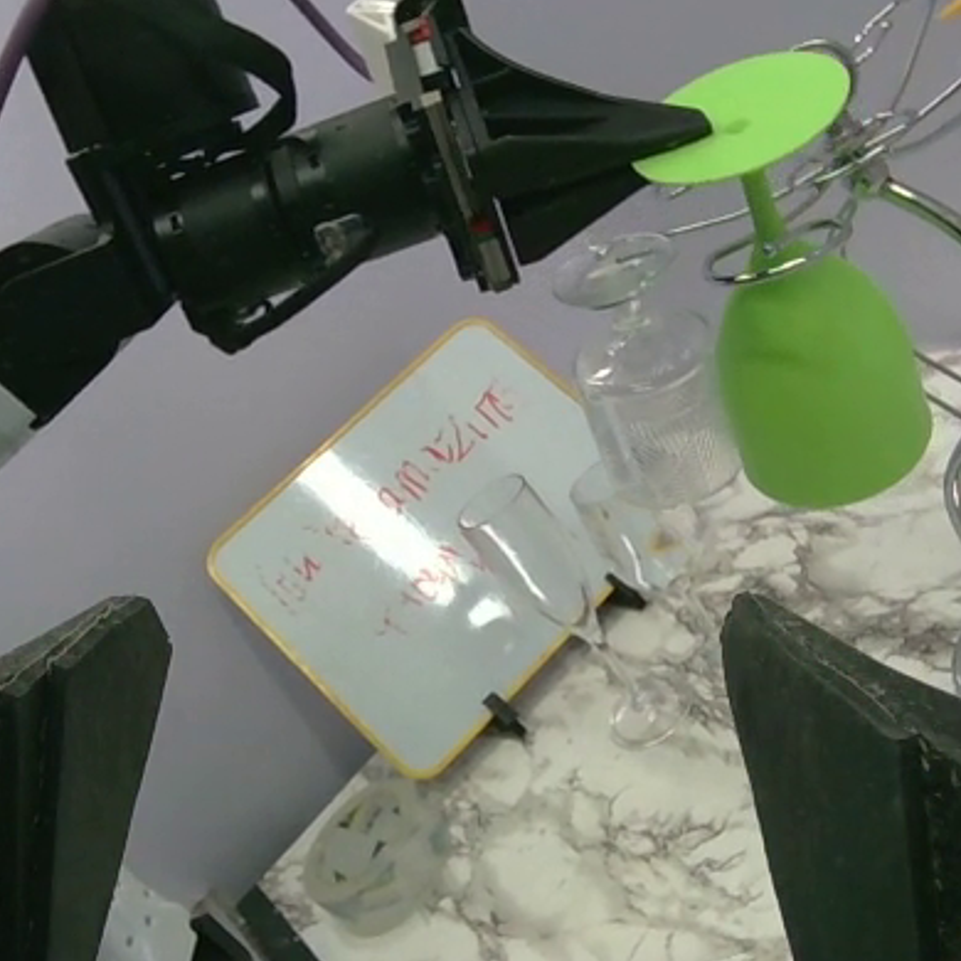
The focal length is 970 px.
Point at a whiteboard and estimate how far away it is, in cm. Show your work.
Location: (351, 563)
Endpoints: (340, 432), (553, 651)
Span in pixels = √((553 - 340)² + (651 - 432)²) = 305 px
Actual span ≈ 27.5 cm
Distance from the camera = focal length × actual span / span in pixels = 970 × 27.5 / 305 = 87.5 cm
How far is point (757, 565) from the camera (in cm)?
77.5
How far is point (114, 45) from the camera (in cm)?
33.1
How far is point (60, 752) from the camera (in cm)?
11.2
